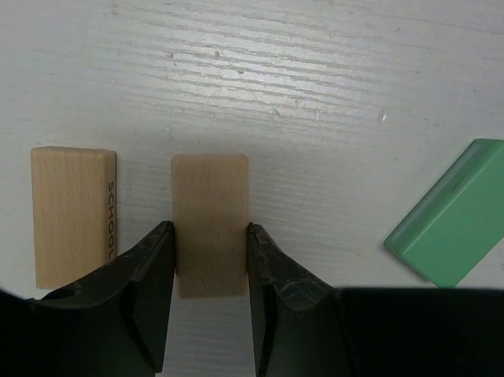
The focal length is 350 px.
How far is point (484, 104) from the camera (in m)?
0.143
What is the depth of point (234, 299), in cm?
15.9
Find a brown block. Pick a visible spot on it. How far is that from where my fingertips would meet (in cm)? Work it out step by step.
Where the fingertips would meet: at (211, 231), depth ≈ 14.9 cm
Brown block: at (74, 185), depth ≈ 13.6 cm
Forward = object depth - fingertip depth = 13.6 - 14.9 = -1.3 cm
Right of the fingertips ≈ -5.4 cm
Down from the fingertips ≈ -2.0 cm
Total distance = sqrt(forward^2 + right^2 + down^2) = sqrt((-1.3)^2 + (-5.4)^2 + (-2.0)^2) = 5.9 cm
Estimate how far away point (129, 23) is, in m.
0.138
